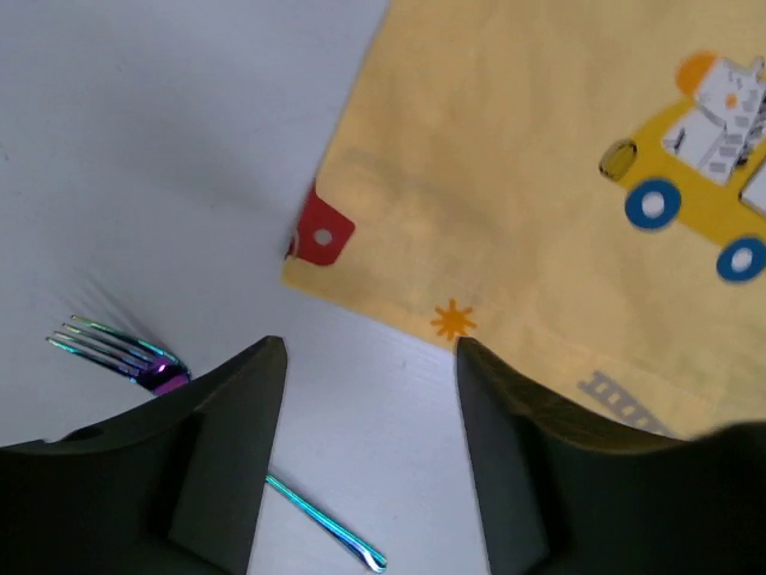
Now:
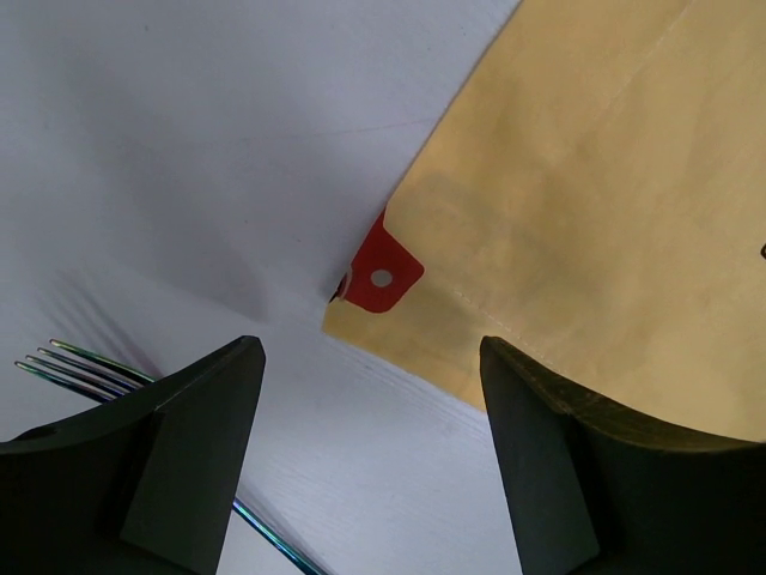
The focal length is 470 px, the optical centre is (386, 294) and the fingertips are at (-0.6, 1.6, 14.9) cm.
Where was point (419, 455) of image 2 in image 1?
[383, 389]
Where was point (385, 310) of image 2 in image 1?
[330, 263]
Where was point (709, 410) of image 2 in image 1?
[605, 313]
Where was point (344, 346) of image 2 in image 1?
[301, 295]
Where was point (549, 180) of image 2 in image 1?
[434, 139]
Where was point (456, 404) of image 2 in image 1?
[404, 338]
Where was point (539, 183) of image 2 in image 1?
[427, 144]
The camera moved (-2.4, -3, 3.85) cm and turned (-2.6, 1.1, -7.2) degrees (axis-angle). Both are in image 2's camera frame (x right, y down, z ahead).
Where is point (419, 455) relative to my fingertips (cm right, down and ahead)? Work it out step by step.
Match in image 1: (383, 389)
Lens distortion: small
With the camera's turn undone = (383, 389) rotated by (2.6, -1.1, 7.2) degrees = (364, 365)
Disparity in y = 365 − 455 = -90 px
Pixels from centre = 365 − 294 = 71 px
Depth = (focal length × move down − pixels from centre × move ahead) / disparity = (470 × (-3) − 71 × 3.85) / (-90) = (-1410 − 273.35) / (-90) = -1683.35 / (-90) = 18.7 cm
Right of the camera = (x − centre x) × depth / focal length = (419 − 386) × 18.7 / 470 = 1.3 cm
Down from the camera = (y − centre y) × depth / focal length = (455 − 294) × 18.7 / 470 = 6.4 cm
From the fingertips = (right, down, depth) − fingertips = (1.3, 6.4, 18.7) − (-0.6, 1.6, 14.9) = (1.9, 4.8, 3.8) cm
Would the fingertips close on that exact spot? no
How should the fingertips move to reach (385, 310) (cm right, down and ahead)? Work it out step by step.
Match in image 1: (330, 263)
Lens distortion: small
With the camera's turn undone = (330, 263) rotated by (2.6, -1.1, 7.2) degrees = (326, 234)
Disparity in y = 234 − 310 = -76 px
Pixels from centre = 234 − 294 = -60 px
Depth = (focal length × move down − pixels from centre × move ahead) / disparity = (470 × (-3) − (-60) × 3.85) / (-76) = (-1410 − (-231)) / (-76) = -1179 / (-76) = 15.5 cm
Right of the camera = (x − centre x) × depth / focal length = (385 − 386) × 15.5 / 470 = 0.0 cm
Down from the camera = (y − centre y) × depth / focal length = (310 − 294) × 15.5 / 470 = 0.5 cm
From the fingertips = (right, down, depth) − fingertips = (0.0, 0.5, 15.5) − (-0.6, 1.6, 14.9) = (0.6, -1.1, 0.6) cm
Would the fingertips close on that exact spot? maybe
